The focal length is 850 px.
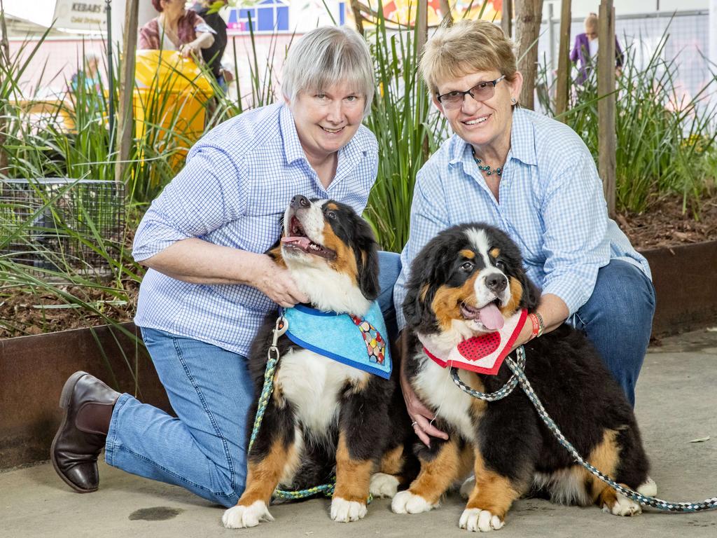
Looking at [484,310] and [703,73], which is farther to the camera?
[703,73]

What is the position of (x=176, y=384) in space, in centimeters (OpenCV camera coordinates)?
(-63, 40, 295)

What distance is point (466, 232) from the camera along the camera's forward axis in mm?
2607

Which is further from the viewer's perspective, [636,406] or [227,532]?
[636,406]

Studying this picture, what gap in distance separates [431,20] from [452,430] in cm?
1073

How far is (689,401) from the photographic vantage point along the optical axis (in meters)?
3.86

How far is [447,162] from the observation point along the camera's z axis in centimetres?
313

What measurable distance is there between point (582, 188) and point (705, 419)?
1.34m

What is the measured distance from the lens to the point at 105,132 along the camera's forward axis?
4934 mm

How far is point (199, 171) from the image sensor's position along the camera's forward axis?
279 cm

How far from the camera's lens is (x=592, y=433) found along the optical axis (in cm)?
259

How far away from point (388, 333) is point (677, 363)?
2.05 meters

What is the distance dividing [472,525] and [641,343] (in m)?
0.92

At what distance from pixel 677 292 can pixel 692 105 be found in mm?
1464

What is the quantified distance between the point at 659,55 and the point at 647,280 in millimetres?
3423

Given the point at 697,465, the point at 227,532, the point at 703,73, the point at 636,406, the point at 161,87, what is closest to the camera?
the point at 227,532

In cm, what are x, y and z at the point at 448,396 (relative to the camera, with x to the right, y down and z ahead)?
(28, 40, 265)

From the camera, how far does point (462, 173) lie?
10.2 ft

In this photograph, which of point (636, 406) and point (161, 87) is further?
point (161, 87)

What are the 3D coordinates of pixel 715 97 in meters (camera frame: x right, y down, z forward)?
(4.41, -2.12, 10.52)

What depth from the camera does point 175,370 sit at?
293 centimetres

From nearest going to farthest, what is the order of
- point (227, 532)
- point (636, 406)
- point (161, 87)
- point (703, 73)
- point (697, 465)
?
1. point (227, 532)
2. point (697, 465)
3. point (636, 406)
4. point (161, 87)
5. point (703, 73)

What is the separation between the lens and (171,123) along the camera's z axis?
4848 mm
